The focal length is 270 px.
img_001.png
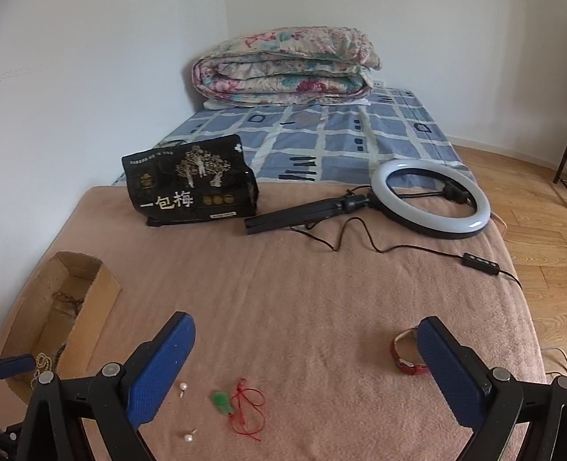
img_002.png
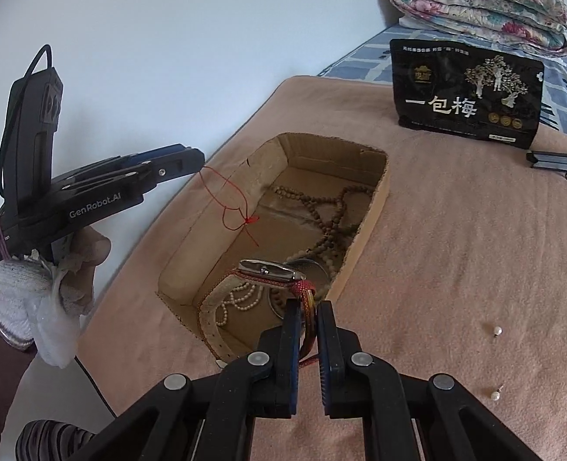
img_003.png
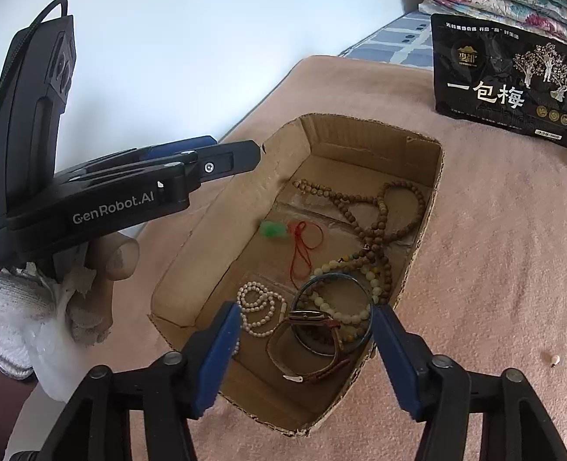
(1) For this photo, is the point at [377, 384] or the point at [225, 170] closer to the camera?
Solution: The point at [225, 170].
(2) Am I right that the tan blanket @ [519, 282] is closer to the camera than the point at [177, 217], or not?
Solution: Yes.
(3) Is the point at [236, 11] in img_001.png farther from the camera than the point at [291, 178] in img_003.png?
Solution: Yes.
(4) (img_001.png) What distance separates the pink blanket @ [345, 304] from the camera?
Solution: Approx. 0.331 m.
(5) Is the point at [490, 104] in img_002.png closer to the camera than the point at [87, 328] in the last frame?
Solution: No.
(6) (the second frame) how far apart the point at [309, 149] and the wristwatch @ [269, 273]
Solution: Approx. 0.263 m.
